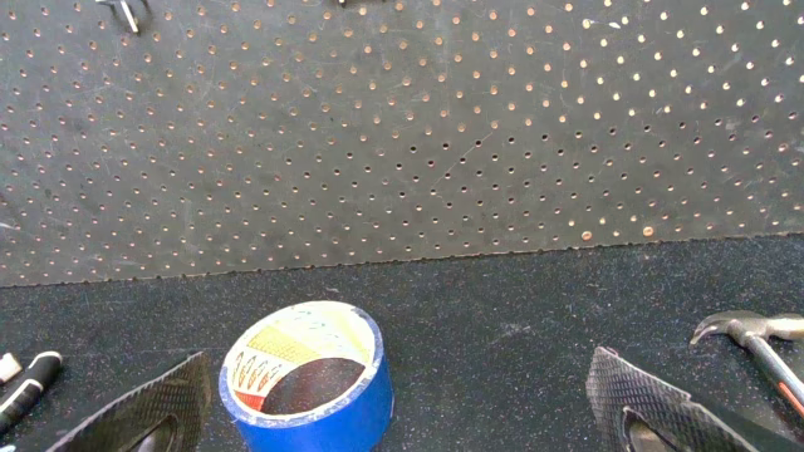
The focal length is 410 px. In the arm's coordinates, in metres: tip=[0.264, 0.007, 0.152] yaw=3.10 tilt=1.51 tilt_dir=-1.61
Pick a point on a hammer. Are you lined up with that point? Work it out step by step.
Hammer: at (749, 327)
Going straight down, the gripper lands: below the image
Error right in the image ≈ 0.203 m
Error up in the image ≈ 0.120 m
Image right, in the arm's axes = (cos(yaw), sin(yaw)) = (cos(3.10), sin(3.10)) = (-0.999, 0.042)
Image up, in the arm's axes = (-sin(yaw), cos(yaw)) = (-0.042, -0.999)
Move = error right × image right + error up × image up = 0.203 × (-0.999, 0.042) + 0.120 × (-0.042, -0.999) = (-0.208, -0.111) m
New position = tip + move = (0.264, 0.007) + (-0.208, -0.111) = (0.056, -0.104) m
Length of the move = √((-0.208)² + (-0.111)²) = 0.236 m
Lined up (within 0.02 m)? 0.236 ≥ 0.02, so no
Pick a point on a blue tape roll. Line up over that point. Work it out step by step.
Blue tape roll: at (344, 426)
Going straight down, the gripper lands: below the image
Error right in the image ≈ -0.041 m
Error up in the image ≈ 0.055 m
Image right, in the arm's axes = (cos(yaw), sin(yaw)) = (cos(3.10), sin(3.10)) = (-0.999, 0.042)
Image up, in the arm's axes = (-sin(yaw), cos(yaw)) = (-0.042, -0.999)
Move = error right × image right + error up × image up = -0.041 × (-0.999, 0.042) + 0.055 × (-0.042, -0.999) = (0.039, -0.057) m
New position = tip + move = (0.264, 0.007) + (0.039, -0.057) = (0.303, -0.050) m
Length of the move = √(0.039² + (-0.057)²) = 0.069 m
Lined up before the move (within 0.02 m)? 0.069 ≥ 0.02, so no
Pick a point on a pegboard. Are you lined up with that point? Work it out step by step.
Pegboard: at (278, 133)
Going straight down, the gripper lands: below the image
Error right in the image ≈ -0.103 m
Error up in the image ≈ 0.248 m
Image right, in the arm's axes = (cos(yaw), sin(yaw)) = (cos(3.10), sin(3.10)) = (-0.999, 0.042)
Image up, in the arm's axes = (-sin(yaw), cos(yaw)) = (-0.042, -0.999)
Move = error right × image right + error up × image up = -0.103 × (-0.999, 0.042) + 0.248 × (-0.042, -0.999) = (0.092, -0.252) m
New position = tip + move = (0.264, 0.007) + (0.092, -0.252) = (0.356, -0.245) m
Length of the move = √(0.092² + (-0.252)²) = 0.268 m
Lined up (within 0.02 m)? 0.268 ≥ 0.02, so no
